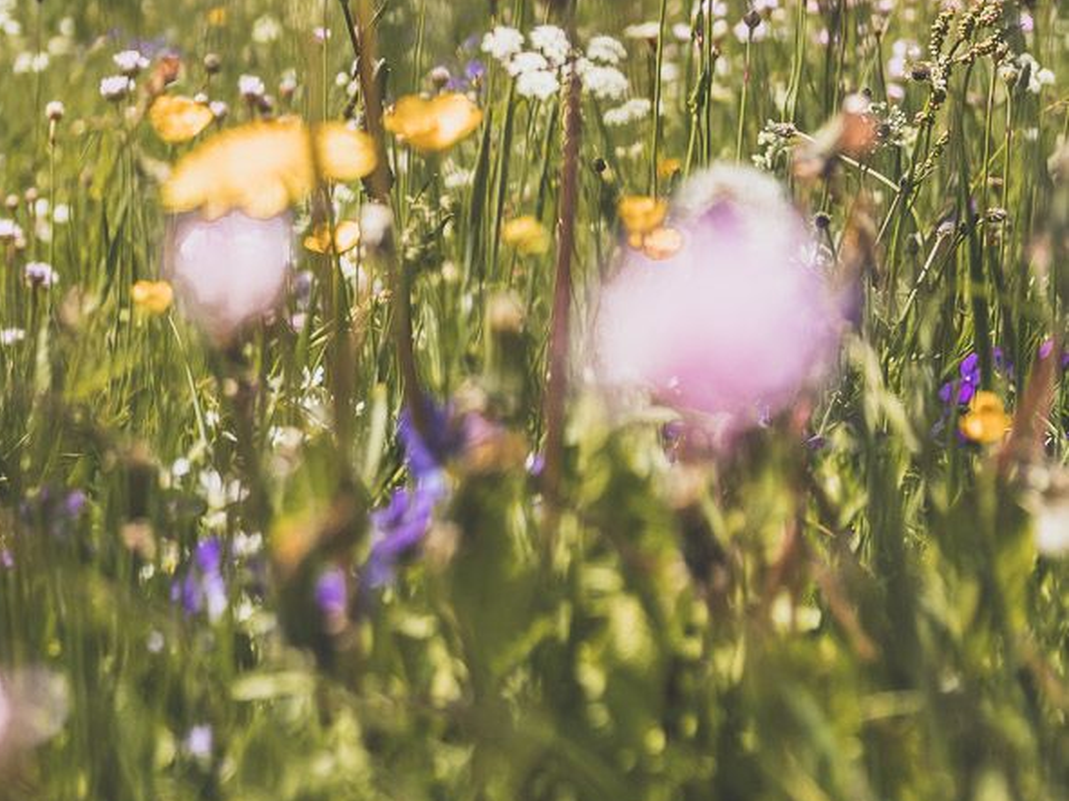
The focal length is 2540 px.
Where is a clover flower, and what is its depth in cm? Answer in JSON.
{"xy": [720, 308], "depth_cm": 23.6}
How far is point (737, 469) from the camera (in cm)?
26.2
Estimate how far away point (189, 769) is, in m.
0.26
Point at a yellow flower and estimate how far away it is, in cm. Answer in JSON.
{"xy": [266, 167], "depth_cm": 28.0}
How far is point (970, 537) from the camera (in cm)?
26.2
